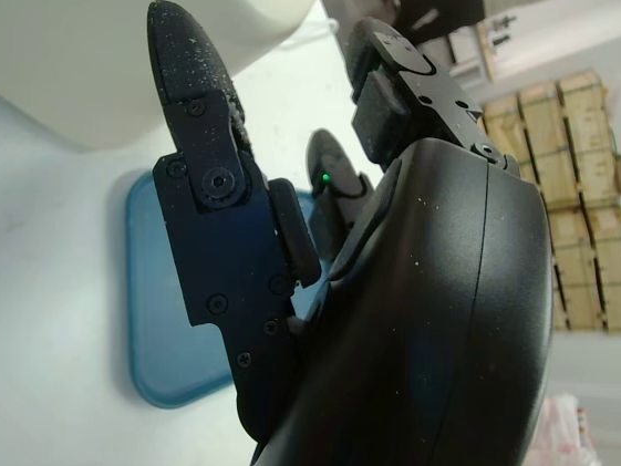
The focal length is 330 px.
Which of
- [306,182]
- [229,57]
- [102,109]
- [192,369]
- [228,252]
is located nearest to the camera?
[228,252]

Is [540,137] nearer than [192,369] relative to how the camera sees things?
No

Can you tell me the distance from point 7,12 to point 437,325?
0.643 ft

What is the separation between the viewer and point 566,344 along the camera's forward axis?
3501 mm

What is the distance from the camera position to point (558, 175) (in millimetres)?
3216

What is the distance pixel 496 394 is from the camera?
6.1cm

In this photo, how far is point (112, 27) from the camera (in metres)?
0.129

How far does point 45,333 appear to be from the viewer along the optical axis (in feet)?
0.584

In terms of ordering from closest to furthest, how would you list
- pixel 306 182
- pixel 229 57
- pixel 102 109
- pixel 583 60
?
pixel 229 57, pixel 102 109, pixel 306 182, pixel 583 60

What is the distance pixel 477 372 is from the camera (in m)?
0.061

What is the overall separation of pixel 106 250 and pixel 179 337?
0.077m

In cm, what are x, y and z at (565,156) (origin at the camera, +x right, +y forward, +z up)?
(247.5, 315.5, 74.2)

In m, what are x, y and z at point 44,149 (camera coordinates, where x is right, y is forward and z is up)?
(-0.152, 0.188, 0.048)

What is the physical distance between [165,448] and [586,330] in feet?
14.463

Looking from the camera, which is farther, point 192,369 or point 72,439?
point 192,369

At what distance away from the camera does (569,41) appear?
297.5 centimetres

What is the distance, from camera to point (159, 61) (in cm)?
7.8

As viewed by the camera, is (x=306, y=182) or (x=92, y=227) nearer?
(x=92, y=227)

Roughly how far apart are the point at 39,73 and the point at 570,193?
4.090m

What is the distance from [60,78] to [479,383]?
203 mm

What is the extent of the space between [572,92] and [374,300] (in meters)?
4.028

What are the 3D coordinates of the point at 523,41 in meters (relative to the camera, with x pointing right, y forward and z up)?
(2.103, 3.151, 1.893)

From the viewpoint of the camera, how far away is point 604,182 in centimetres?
307.4
